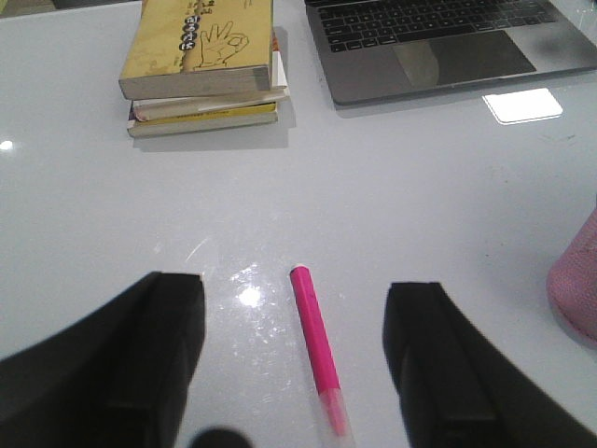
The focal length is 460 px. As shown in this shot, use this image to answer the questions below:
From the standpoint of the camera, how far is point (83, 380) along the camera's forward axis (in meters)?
0.072

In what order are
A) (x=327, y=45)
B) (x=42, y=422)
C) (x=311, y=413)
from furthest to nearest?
1. (x=327, y=45)
2. (x=311, y=413)
3. (x=42, y=422)

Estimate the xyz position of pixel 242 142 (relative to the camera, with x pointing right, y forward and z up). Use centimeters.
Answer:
(-5.7, 46.4, 6.2)

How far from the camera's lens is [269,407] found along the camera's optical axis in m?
0.300

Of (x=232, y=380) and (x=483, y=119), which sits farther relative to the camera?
(x=483, y=119)

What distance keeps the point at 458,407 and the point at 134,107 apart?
1.462 ft

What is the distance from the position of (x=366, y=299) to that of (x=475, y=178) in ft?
0.524

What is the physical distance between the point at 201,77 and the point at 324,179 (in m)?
0.153

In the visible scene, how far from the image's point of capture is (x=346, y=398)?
0.301 m

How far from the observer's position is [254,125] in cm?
48.0

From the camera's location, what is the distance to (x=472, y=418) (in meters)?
0.070

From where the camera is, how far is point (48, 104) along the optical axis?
523 millimetres

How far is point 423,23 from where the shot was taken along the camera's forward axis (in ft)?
1.856

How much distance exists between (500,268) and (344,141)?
18.6cm

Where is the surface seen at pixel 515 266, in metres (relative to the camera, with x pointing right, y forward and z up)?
(0.166, 0.355, -0.049)

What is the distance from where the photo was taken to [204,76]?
0.437m

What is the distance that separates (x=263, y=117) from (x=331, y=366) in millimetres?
264

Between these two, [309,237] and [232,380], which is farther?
[309,237]

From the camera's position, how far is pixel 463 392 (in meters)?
0.076

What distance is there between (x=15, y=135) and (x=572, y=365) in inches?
21.58

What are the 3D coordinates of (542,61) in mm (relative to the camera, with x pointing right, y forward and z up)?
(266, 505, 155)

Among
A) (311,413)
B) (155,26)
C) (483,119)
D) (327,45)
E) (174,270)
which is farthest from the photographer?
(327,45)

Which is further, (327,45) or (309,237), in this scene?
(327,45)
